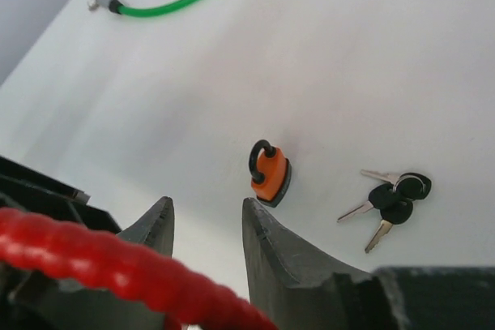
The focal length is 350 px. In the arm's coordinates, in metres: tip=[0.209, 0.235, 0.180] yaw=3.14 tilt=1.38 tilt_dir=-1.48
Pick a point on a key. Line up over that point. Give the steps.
Key: at (395, 215)
Where the gripper would land: (297, 272)
Gap right in the image ≈ 0.084 m
Gap up in the image ≈ 0.037 m
Image right, in the arm's axes = (cos(yaw), sin(yaw)) = (cos(3.14), sin(3.14)) = (-1.000, 0.002)
Image up, in the arm's axes = (-sin(yaw), cos(yaw)) = (-0.002, -1.000)
Move = gap right × image right + gap up × image up = 0.084 × (-1.000, 0.002) + 0.037 × (-0.002, -1.000) = (-0.084, -0.037) m
New position = tip + move = (0.209, 0.235) + (-0.084, -0.037) = (0.125, 0.198) m
Distance to move = √((-0.084)² + (-0.037)²) = 0.092 m
Lined up to begin with (within 0.02 m)? 0.092 ≥ 0.02, so no
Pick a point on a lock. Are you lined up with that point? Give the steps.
Lock: at (269, 163)
Where the gripper would land: (297, 272)
Gap right in the image ≈ -0.005 m
Gap up in the image ≈ 0.085 m
Image right, in the arm's axes = (cos(yaw), sin(yaw)) = (cos(3.14), sin(3.14)) = (-1.000, 0.002)
Image up, in the arm's axes = (-sin(yaw), cos(yaw)) = (-0.002, -1.000)
Move = gap right × image right + gap up × image up = -0.005 × (-1.000, 0.002) + 0.085 × (-0.002, -1.000) = (0.005, -0.085) m
New position = tip + move = (0.209, 0.235) + (0.005, -0.085) = (0.214, 0.150) m
Distance to move = √(0.005² + (-0.085)²) = 0.085 m
Lined up (within 0.02 m)? 0.085 ≥ 0.02, so no
